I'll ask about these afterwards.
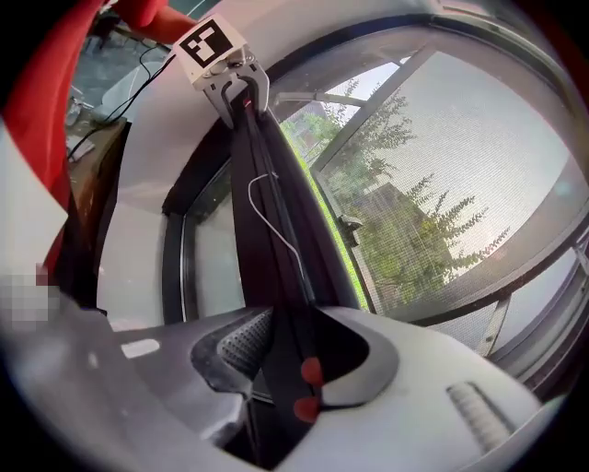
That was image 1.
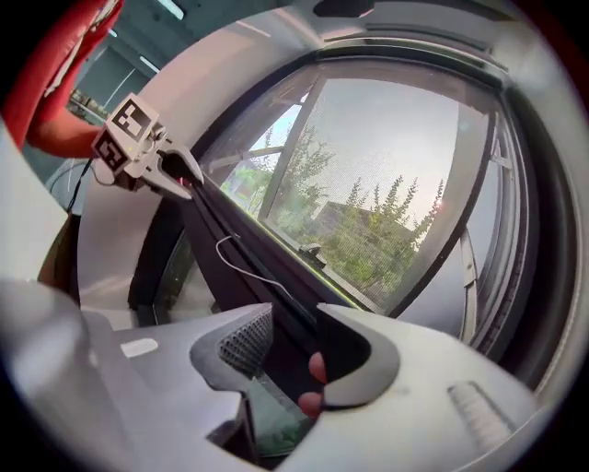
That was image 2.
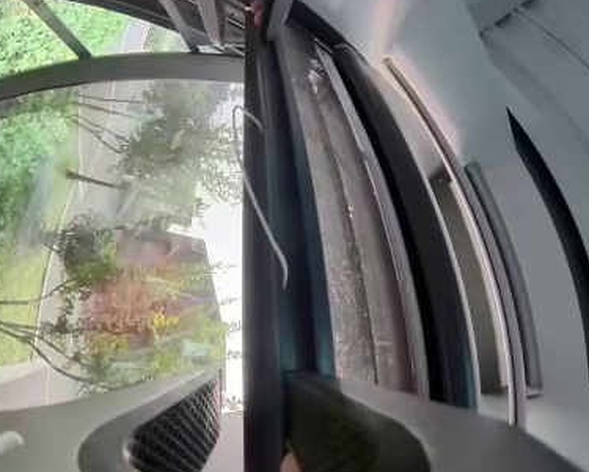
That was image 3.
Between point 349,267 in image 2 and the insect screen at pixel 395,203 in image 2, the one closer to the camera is the insect screen at pixel 395,203 in image 2.
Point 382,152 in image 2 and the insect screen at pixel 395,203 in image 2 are 0.166m apart.
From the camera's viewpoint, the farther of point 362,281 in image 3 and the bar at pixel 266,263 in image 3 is point 362,281 in image 3.
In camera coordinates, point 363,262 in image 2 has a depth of 0.427m.
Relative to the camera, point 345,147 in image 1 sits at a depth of 0.479m.
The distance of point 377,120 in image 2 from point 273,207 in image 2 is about 0.549m.
